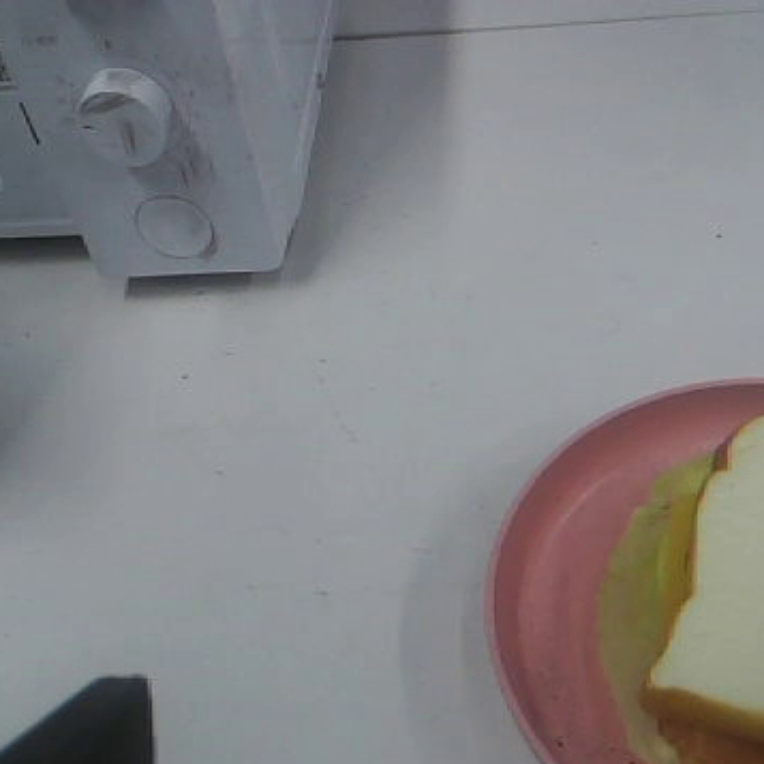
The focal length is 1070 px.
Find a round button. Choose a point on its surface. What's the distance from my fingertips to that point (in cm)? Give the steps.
Where the fingertips would meet: pixel (468, 750), depth ≈ 12.0 cm
Round button: pixel (174, 225), depth ≈ 50.3 cm
Ahead = object depth - fingertip depth = 50.3 - 12.0 = 38.3 cm
Right of the fingertips ≈ -13.7 cm
Down from the fingertips ≈ -14.7 cm
Total distance = √(ahead² + right² + down²) = √(38.3² + (-13.7)² + (-14.7)²) = 43.3 cm
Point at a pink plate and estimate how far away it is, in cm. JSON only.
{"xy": [563, 529], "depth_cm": 41.9}
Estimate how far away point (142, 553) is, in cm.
44.5
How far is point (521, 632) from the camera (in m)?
0.40
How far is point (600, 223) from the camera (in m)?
0.56
